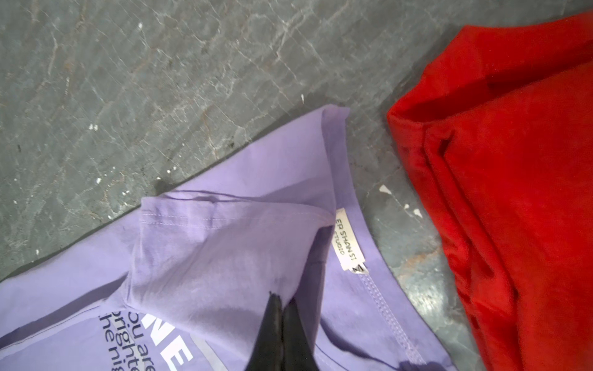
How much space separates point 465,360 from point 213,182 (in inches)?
8.40

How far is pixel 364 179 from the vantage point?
147mm

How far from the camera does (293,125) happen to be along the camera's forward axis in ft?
0.502

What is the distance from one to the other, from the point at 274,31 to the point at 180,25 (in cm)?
9.0

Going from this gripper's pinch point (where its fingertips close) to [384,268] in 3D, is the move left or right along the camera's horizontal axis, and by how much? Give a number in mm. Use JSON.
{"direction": "right", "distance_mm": 71}

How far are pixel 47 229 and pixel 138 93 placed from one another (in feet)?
0.657

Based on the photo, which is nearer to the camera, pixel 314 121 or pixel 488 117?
pixel 488 117

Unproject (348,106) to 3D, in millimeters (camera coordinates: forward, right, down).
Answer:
(148, 46, -53)

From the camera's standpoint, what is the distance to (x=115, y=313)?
22.3 centimetres

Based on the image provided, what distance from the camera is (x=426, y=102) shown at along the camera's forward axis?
0.124 metres

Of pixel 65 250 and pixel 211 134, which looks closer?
pixel 211 134

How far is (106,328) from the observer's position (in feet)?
0.743

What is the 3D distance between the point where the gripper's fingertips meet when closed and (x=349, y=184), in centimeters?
8.9

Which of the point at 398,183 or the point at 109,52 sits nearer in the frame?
the point at 398,183

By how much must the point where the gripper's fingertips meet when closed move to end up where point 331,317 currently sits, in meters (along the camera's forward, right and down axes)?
(0.061, 0.036, 0.042)

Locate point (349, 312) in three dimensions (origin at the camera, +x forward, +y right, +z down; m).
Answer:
(0.151, 0.048, 0.087)

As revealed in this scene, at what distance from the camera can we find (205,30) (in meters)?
0.178

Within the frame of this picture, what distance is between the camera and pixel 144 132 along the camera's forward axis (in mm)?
201

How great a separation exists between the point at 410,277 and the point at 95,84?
13.06 inches

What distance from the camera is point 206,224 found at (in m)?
0.183

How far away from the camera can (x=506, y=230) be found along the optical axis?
102 millimetres

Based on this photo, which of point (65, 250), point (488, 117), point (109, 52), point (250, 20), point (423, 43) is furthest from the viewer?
point (65, 250)

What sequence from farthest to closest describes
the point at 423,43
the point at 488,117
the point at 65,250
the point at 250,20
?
the point at 65,250 → the point at 250,20 → the point at 423,43 → the point at 488,117

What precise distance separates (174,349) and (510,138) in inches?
11.53

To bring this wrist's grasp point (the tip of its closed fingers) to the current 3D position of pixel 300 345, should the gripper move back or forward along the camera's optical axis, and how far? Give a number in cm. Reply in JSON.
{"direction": "back", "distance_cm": 3.0}

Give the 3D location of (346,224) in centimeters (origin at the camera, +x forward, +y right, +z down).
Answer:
(14.9, 4.5, 2.6)

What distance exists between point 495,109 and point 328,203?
0.319ft
